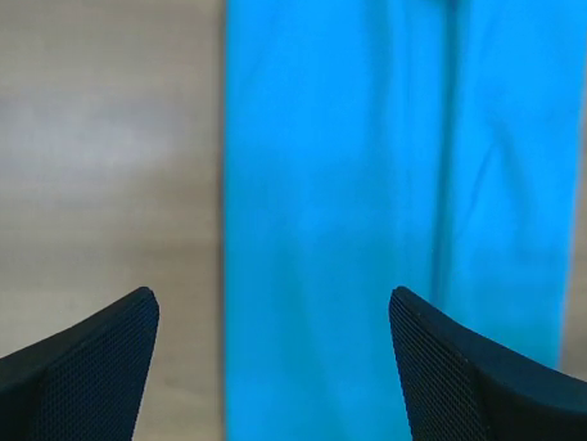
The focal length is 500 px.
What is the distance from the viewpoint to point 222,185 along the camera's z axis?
10.90 inches

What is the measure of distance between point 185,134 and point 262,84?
0.050m

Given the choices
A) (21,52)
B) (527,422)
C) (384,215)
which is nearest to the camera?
(527,422)

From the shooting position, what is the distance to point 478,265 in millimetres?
316

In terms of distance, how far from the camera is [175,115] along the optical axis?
26.7 centimetres

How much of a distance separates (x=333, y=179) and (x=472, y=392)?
212 mm

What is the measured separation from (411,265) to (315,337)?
73mm

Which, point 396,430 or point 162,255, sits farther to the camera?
point 396,430

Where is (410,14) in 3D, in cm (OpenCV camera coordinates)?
(6.6, -11.6, 28.8)

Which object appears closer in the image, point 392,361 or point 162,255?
point 162,255

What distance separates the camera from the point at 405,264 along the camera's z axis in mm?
304

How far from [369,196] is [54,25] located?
18.7 cm

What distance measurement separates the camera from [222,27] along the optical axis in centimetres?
26.7

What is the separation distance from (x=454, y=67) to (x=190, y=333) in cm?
21.7

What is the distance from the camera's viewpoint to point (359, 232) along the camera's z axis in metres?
0.295

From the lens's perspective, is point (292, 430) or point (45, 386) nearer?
point (45, 386)

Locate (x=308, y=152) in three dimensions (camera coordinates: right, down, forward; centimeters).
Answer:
(0.9, -3.8, 28.3)

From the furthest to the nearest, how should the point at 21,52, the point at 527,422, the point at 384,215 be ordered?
the point at 384,215 → the point at 21,52 → the point at 527,422

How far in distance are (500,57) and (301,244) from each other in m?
0.164

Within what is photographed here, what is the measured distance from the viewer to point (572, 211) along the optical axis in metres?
0.327

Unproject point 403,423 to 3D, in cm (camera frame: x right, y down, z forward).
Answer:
(7.1, 13.0, 31.6)

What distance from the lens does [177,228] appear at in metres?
0.274

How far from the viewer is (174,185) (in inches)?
10.66
